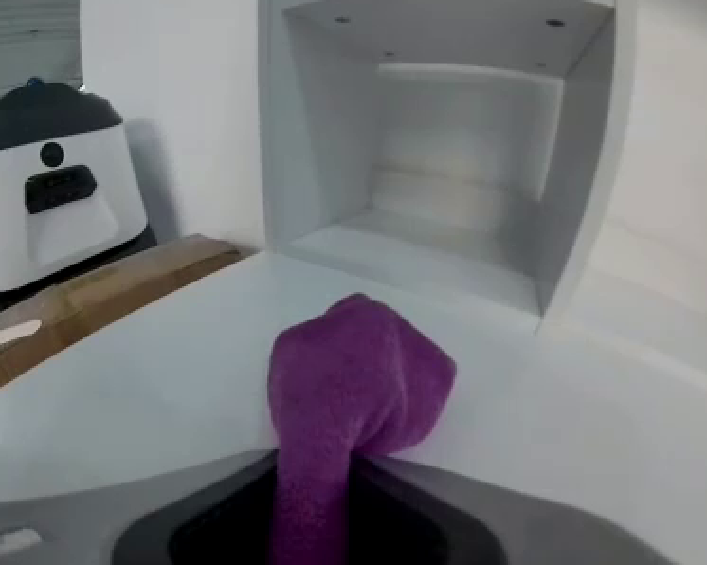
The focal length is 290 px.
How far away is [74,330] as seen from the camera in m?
0.304

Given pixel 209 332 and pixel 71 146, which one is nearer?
pixel 209 332

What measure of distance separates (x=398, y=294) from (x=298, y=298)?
3.41 inches

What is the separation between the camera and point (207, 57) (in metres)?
0.522

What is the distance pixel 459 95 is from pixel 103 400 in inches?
19.66

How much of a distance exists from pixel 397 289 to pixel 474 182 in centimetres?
25.0

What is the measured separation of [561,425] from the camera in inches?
5.36

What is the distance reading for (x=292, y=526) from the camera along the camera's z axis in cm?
7.1

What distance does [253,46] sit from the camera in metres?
0.468

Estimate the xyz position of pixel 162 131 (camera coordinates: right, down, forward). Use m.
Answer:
(-0.536, -0.452, 0.675)

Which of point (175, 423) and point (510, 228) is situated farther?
point (510, 228)

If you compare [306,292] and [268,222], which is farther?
[268,222]

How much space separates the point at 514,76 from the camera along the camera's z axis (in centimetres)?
31.9

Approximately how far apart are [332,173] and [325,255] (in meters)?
0.126

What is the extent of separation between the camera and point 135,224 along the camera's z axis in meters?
0.618

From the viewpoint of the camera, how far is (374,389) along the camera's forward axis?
0.102 m

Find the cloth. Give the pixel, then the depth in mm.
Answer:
(347, 393), 98 mm

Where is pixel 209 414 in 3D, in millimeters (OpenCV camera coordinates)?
(-71, 66, 123)

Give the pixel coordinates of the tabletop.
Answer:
[654, 448]
